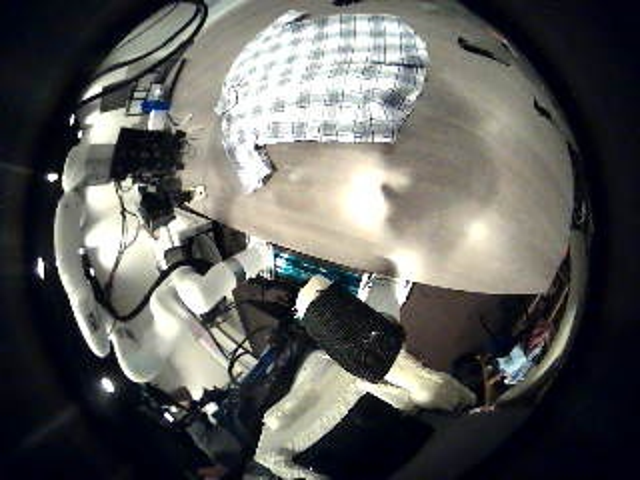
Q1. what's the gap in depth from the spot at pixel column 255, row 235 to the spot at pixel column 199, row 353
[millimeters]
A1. Around 2213 mm.

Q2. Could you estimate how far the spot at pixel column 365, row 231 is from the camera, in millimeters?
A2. Around 294 mm.

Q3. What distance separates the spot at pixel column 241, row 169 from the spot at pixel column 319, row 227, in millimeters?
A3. Around 258 mm.

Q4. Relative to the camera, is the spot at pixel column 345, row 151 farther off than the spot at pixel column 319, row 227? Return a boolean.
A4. False

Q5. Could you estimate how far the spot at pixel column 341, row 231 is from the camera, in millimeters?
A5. Around 316 mm.

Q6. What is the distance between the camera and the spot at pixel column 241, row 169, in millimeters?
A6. Around 353 mm.

